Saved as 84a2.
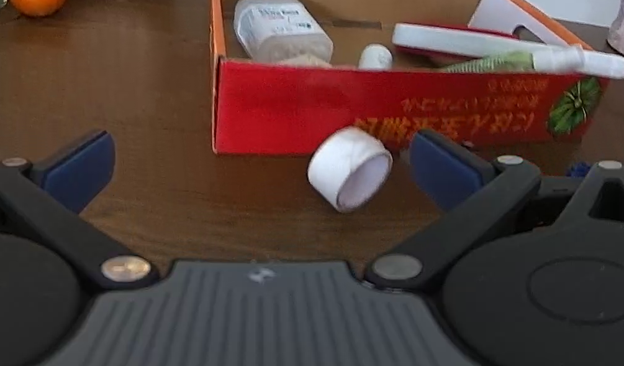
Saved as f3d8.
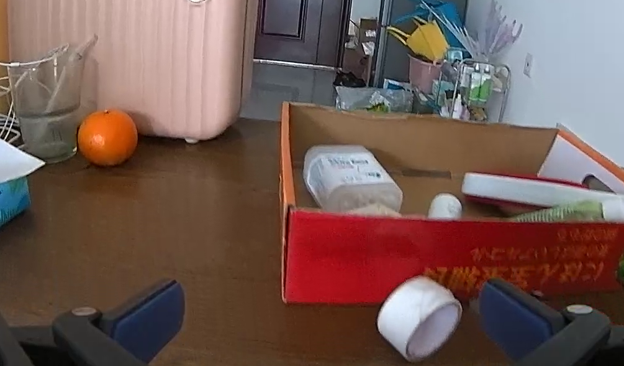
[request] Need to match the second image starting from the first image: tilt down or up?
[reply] up
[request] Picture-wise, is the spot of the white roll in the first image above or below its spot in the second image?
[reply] above
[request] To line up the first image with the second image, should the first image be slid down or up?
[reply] down
